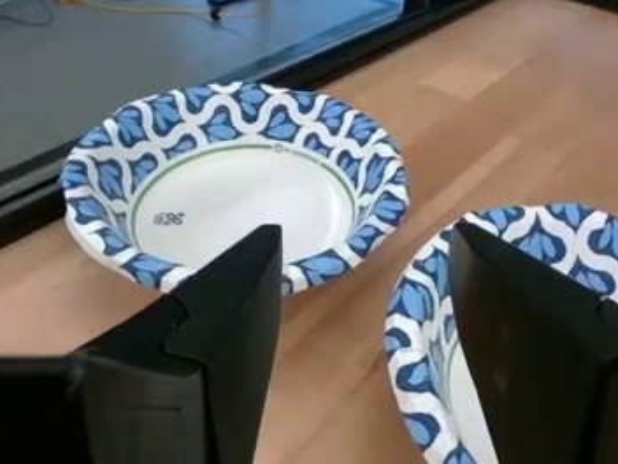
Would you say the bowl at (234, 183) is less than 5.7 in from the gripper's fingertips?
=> No
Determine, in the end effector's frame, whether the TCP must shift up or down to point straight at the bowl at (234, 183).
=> Down
